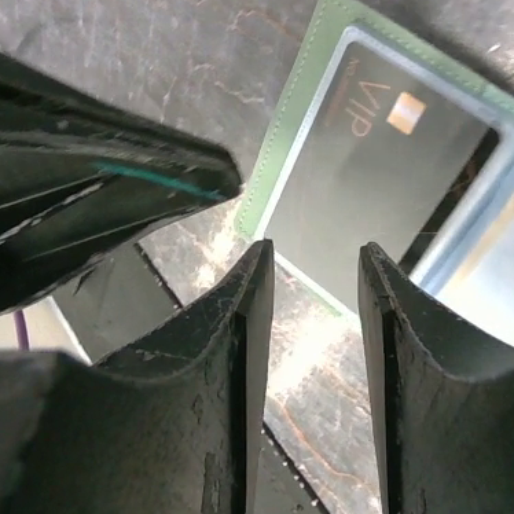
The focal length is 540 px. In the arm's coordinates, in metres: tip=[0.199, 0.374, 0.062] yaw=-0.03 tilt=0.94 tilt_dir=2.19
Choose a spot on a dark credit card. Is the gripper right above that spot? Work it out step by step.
Dark credit card: pixel (389, 143)
Where the gripper would land: (405, 220)
Error right in the image ≈ -0.006 m
Error up in the image ≈ 0.027 m
Image right, in the arm's axes = (cos(yaw), sin(yaw)) = (cos(-0.03), sin(-0.03)) = (1.000, -0.030)
Image up, in the arm's axes = (-sin(yaw), cos(yaw)) = (0.030, 1.000)
Move = error right · image right + error up · image up = -0.006 · (1.000, -0.030) + 0.027 · (0.030, 1.000) = (-0.005, 0.027) m
Goal = tip + move = (0.199, 0.374) + (-0.005, 0.027) = (0.194, 0.401) m
Distance to move = √((-0.005)² + 0.027²) = 0.027 m
Lined up (within 0.02 m)? 0.027 ≥ 0.02, so no
